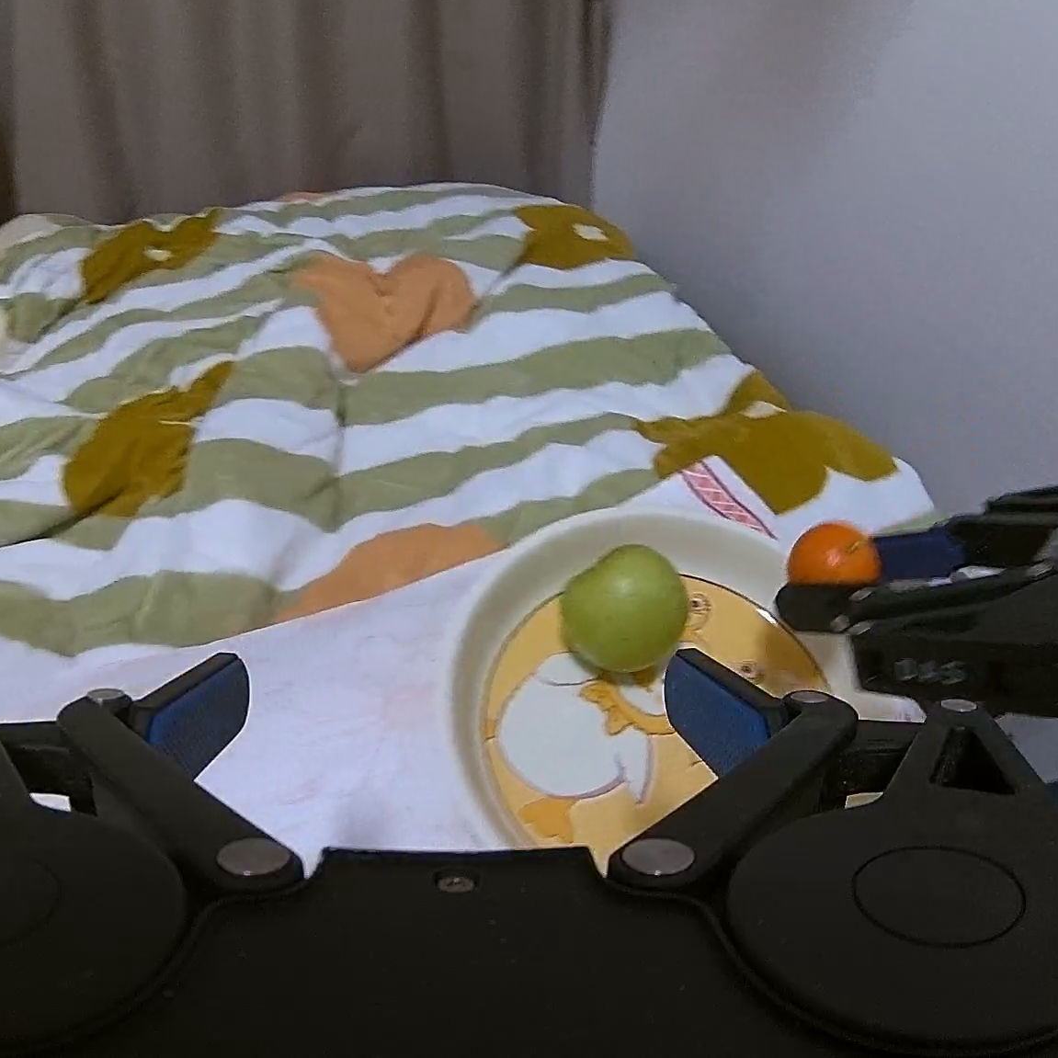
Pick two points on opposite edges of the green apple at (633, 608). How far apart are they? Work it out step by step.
Physical size ≈ 5.3 cm
Opposite edges: (572, 652), (679, 576)
Size in pixels = √((679 − 572)² + (652 − 576)²) = 131 px
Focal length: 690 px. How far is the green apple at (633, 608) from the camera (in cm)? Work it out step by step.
Distance from the camera = focal length × physical size / size in pixels = 690 × 5.3 / 131 = 27.9 cm
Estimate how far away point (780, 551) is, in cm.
30.3
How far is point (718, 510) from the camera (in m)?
0.371
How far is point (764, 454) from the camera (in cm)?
53.8
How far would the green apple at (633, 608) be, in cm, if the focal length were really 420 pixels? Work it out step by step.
Distance from the camera = focal length × physical size / size in pixels = 420 × 5.3 / 131 = 17.0 cm
